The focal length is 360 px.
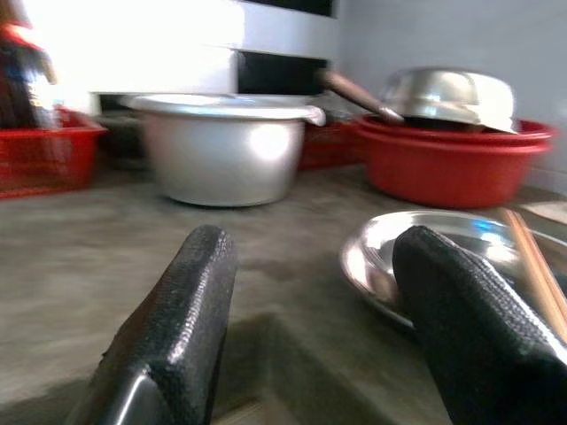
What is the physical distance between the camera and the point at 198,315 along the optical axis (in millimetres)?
63

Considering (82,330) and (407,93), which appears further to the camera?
(407,93)

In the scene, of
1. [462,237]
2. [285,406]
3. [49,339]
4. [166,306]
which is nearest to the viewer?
[166,306]

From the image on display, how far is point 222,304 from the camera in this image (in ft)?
0.26

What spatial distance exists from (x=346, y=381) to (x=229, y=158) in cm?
26.9

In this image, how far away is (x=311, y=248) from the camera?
0.34m

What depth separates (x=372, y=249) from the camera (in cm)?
25.7

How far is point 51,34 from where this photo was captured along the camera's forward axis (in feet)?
1.88

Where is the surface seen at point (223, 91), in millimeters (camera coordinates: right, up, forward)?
(-135, 260, 769)

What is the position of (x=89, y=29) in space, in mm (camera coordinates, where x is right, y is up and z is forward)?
(-336, 311, 601)

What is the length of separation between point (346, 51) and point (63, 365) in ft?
2.93

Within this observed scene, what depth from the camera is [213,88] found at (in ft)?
2.47

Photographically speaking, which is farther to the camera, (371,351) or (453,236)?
(453,236)

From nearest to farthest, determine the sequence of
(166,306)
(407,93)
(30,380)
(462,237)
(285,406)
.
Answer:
(166,306) < (30,380) < (285,406) < (462,237) < (407,93)

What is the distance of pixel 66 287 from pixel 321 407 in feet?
0.66

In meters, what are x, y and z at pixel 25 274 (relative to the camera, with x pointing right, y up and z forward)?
(-0.204, -0.050, 0.276)

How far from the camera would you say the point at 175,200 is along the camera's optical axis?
1.499 ft

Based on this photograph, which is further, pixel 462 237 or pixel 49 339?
pixel 462 237

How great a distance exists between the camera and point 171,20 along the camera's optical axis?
670 millimetres

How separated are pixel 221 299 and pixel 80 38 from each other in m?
0.69

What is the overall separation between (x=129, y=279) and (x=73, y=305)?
4.3 centimetres

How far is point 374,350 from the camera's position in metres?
0.21

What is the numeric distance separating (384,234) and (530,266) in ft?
0.32
